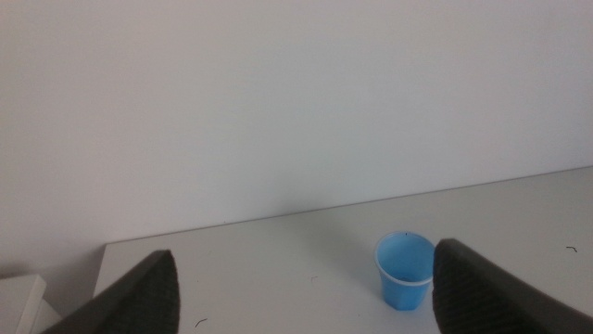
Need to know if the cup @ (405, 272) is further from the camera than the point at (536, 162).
no
